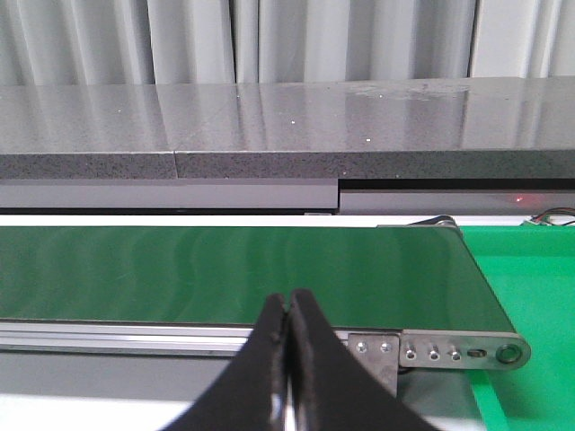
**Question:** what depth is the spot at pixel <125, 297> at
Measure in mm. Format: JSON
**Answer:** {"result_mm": 338}

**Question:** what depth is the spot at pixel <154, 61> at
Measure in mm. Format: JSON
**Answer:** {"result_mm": 1180}

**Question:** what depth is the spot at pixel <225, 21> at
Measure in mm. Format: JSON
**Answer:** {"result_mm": 1122}

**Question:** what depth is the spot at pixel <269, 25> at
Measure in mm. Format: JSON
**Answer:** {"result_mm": 1111}

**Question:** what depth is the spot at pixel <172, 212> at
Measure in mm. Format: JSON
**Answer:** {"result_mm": 650}

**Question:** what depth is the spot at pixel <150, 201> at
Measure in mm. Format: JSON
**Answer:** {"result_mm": 642}

